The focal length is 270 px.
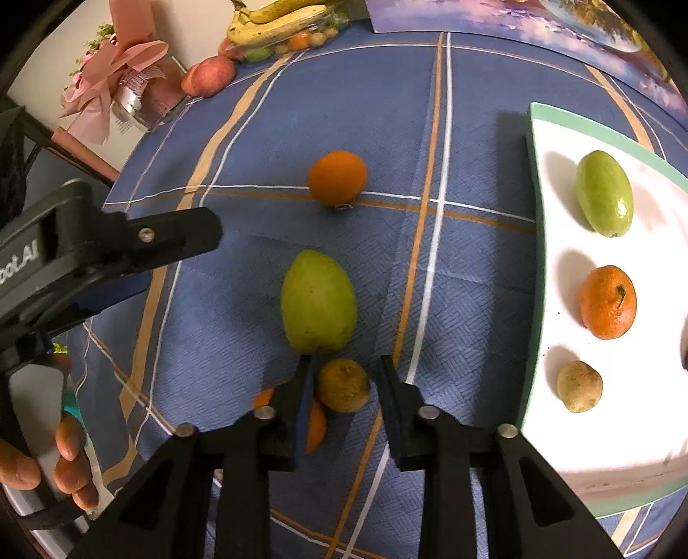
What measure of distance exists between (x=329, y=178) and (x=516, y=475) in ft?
0.499

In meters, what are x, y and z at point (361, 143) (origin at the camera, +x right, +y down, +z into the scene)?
(0.014, -0.109, 0.167)

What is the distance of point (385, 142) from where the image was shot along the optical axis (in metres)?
0.161

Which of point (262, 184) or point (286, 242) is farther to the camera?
point (262, 184)

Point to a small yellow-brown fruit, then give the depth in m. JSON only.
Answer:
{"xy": [342, 385], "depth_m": 0.112}

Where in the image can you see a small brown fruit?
[578,385]

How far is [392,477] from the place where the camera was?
110 mm

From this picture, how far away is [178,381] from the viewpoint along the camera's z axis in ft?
0.561

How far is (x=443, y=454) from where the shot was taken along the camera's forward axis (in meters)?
0.056

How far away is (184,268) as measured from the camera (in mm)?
197

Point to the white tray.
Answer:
(559, 438)

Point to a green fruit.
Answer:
(604, 193)

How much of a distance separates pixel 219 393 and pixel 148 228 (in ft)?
0.414

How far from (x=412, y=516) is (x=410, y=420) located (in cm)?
8.2

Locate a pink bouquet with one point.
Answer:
(115,81)

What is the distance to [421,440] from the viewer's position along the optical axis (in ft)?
0.221

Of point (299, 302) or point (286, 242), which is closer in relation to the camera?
point (299, 302)

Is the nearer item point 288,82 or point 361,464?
point 361,464

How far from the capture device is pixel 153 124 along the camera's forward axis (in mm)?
346

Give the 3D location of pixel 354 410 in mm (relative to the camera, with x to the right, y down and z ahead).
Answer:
(6, 59, 126)

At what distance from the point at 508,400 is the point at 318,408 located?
0.094m

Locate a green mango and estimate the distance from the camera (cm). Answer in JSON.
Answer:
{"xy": [318, 301], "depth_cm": 11.3}

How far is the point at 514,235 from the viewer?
0.393ft
